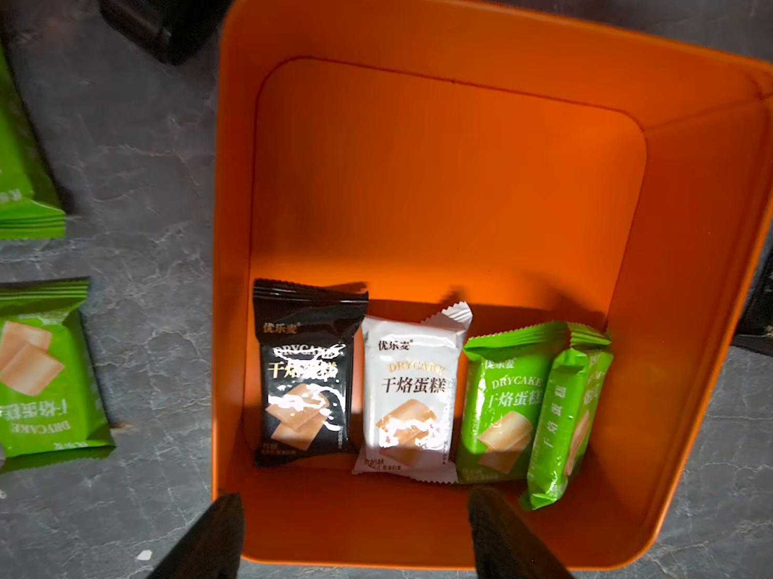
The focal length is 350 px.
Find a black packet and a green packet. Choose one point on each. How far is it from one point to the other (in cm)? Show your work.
Black packet: pixel (307, 319), depth: about 16.0 cm
Green packet: pixel (581, 365), depth: about 15.2 cm
Gap across the image: about 12.1 cm
Depth gap = 16.0 - 15.2 = 0.8 cm
Distance = sqrt(gap across the image^2 + depth gap^2) = sqrt(12.1^2 + 0.8^2) = 12.1 cm
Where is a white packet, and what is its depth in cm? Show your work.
Location: (411, 352)
Edge pixels: (404, 474), (416, 324)
Span in pixels = sqrt((416 - 404)^2 + (474 - 324)^2) = 150 px
Physical span: about 7.3 cm
Distance from the camera = focal length * physical span / span in pixels = 350 * 7.3 / 150 = 17.0 cm
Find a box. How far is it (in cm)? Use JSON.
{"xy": [543, 165], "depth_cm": 16.6}
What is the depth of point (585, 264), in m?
0.18
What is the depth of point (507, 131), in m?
0.16
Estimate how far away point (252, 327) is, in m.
0.17
